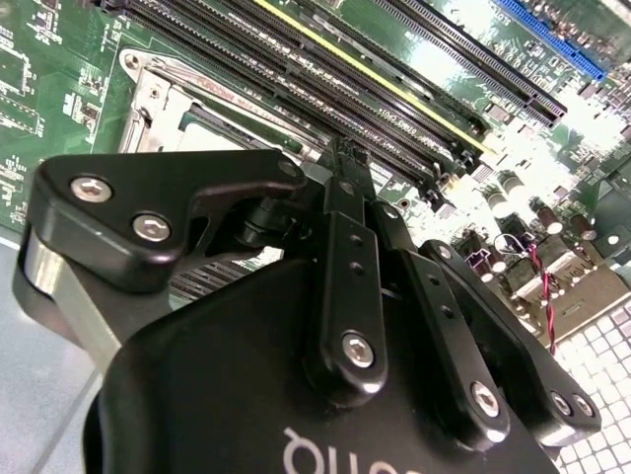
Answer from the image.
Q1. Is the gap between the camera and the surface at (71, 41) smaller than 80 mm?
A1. no

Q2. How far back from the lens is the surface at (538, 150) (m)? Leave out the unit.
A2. 0.162

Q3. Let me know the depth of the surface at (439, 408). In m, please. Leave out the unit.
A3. 0.074

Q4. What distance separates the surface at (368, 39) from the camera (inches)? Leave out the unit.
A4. 5.5

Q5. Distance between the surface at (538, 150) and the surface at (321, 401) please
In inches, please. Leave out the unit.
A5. 5.8

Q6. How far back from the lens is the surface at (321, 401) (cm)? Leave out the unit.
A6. 6.5

